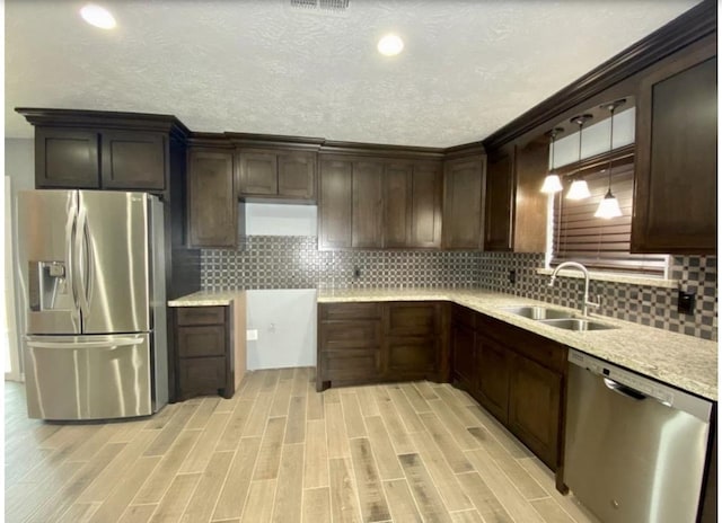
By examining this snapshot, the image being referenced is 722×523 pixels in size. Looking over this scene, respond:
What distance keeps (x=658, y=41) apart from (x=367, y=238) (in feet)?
7.91

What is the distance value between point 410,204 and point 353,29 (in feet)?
6.52

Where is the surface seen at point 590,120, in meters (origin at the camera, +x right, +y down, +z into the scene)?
(1.56, -0.96, 2.37)

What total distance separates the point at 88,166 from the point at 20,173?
1268mm

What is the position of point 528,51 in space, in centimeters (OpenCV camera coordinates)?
(90, -113, 186)

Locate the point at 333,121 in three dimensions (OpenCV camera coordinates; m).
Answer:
(-0.22, -1.12, 2.77)

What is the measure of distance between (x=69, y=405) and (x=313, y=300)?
6.87 feet

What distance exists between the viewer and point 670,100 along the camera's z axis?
1.69 m

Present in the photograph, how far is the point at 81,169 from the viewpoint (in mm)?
2682

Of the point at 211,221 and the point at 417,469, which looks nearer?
the point at 417,469

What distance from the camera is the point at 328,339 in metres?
3.16

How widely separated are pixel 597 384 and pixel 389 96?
209 cm

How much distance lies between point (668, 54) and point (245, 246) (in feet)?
11.1

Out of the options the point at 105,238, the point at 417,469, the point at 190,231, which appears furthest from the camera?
the point at 190,231

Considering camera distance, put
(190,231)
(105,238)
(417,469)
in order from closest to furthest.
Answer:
(417,469)
(105,238)
(190,231)

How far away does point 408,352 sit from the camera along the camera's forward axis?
3.27 meters

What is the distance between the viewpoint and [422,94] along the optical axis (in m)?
2.32

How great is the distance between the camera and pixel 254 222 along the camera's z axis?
358 centimetres

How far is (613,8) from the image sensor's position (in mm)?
1580

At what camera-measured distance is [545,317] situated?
2779mm

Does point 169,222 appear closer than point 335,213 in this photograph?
Yes

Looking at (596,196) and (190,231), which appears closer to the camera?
(596,196)

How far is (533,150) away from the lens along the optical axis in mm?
2924
